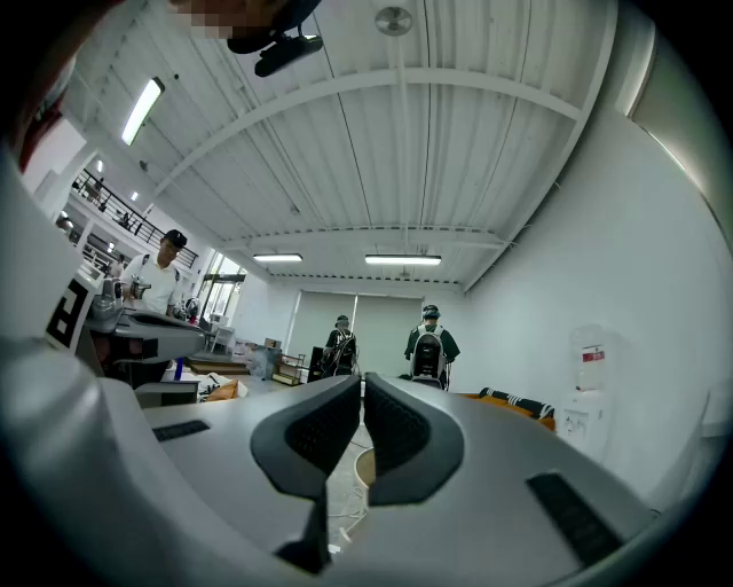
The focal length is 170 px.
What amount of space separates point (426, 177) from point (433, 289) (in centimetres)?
283.2

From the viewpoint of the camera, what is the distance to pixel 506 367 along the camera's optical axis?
1.92 meters

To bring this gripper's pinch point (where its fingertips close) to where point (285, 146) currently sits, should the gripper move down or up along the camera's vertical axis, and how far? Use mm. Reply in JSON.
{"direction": "up", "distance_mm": 1578}

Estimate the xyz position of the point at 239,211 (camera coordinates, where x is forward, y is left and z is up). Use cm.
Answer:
(241.4, 208.6, 136.1)

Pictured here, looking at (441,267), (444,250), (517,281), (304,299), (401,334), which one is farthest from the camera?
(304,299)

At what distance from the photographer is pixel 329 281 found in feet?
15.20

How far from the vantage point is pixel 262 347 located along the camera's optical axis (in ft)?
12.55

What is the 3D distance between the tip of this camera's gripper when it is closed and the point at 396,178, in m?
2.09

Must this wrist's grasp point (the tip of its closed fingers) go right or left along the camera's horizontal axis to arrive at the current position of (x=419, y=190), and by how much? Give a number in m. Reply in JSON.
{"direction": "right", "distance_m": 0.655}

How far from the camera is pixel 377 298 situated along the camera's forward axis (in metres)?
4.42

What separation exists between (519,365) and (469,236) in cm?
185.2

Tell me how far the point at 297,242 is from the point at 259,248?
1256 mm

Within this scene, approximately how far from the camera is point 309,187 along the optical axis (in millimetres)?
1939

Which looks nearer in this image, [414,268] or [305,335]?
[414,268]

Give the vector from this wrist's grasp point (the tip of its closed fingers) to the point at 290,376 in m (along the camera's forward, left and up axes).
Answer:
(3.741, 1.797, -2.023)

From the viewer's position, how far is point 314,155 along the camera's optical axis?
1.52 meters

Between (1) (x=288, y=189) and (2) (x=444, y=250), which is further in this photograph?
(2) (x=444, y=250)

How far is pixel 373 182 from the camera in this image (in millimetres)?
1796

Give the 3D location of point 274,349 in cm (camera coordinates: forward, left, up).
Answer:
(392.8, 221.9, -141.3)

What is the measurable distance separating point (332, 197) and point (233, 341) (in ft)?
15.64

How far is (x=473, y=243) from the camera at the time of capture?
2166mm

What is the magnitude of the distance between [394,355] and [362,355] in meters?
0.78

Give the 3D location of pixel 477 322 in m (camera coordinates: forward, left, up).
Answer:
(3.108, -2.276, -0.614)

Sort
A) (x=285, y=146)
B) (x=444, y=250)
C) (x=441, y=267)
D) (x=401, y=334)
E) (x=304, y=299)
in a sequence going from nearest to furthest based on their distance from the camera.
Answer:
(x=285, y=146)
(x=444, y=250)
(x=441, y=267)
(x=401, y=334)
(x=304, y=299)

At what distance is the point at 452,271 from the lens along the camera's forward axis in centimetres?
338.5

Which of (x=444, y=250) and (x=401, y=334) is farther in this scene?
(x=401, y=334)

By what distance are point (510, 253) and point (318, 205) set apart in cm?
284.7
